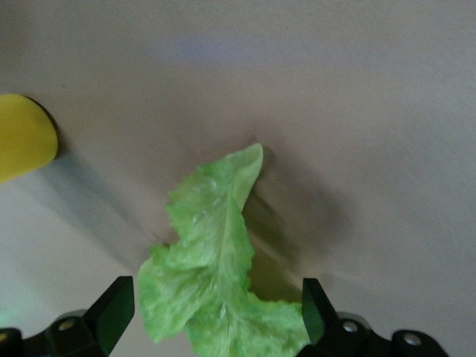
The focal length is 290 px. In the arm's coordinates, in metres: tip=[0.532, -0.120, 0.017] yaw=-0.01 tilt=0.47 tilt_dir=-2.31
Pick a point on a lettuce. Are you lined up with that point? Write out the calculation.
Lettuce: at (216, 246)
Where the gripper would land: (220, 284)
Error right in the image ≈ -0.003 m
Error up in the image ≈ 0.024 m
Image right, in the arm's axes = (cos(yaw), sin(yaw)) = (cos(-0.01), sin(-0.01)) = (1.000, -0.010)
Image up, in the arm's axes = (-sin(yaw), cos(yaw)) = (0.010, 1.000)
Move = error right * image right + error up * image up = -0.003 * (1.000, -0.010) + 0.024 * (0.010, 1.000) = (-0.003, 0.024) m
New position = tip + move = (0.532, -0.120) + (-0.003, 0.024) = (0.529, -0.096) m
Length of the move = sqrt((-0.003)^2 + 0.024^2) = 0.024 m
Lined up (within 0.02 m)? 0.024 >= 0.02, so no
